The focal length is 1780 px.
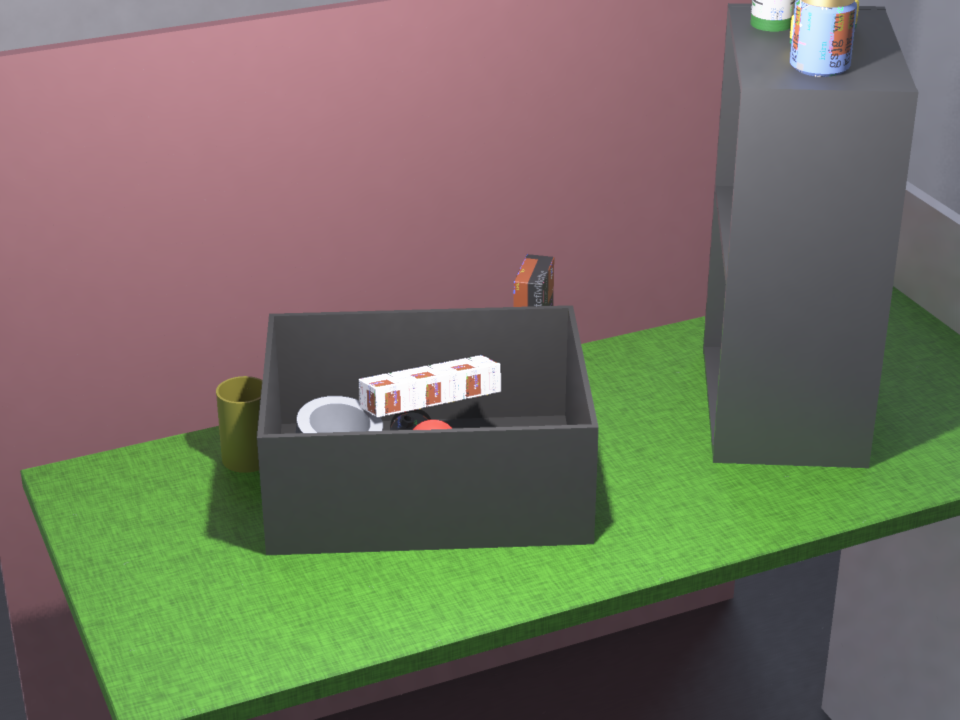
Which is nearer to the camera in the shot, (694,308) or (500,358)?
(500,358)

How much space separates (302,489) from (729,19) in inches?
32.18

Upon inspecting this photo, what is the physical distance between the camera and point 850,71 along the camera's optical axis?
2117mm

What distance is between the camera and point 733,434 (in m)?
2.310

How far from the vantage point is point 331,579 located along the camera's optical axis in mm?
2120

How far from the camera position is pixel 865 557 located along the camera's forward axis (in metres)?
3.000

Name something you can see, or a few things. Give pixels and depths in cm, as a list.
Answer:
- box [429, 385]: 221.5 cm

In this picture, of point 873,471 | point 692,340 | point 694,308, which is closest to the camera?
point 873,471

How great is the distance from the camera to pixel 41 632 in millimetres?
2891

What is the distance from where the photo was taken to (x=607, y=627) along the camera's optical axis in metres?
3.422

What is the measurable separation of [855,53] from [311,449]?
81.5cm

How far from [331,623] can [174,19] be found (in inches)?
111.26

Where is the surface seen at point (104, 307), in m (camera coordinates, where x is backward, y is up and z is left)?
(-2.662, 0.079, 0.562)

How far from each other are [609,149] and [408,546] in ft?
3.208

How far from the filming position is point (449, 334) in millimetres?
2356

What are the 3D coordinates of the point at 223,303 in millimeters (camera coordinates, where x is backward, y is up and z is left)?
(-2742, 87, 395)

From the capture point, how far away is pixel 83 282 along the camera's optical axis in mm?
2629

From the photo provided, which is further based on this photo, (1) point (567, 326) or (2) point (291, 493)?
(1) point (567, 326)
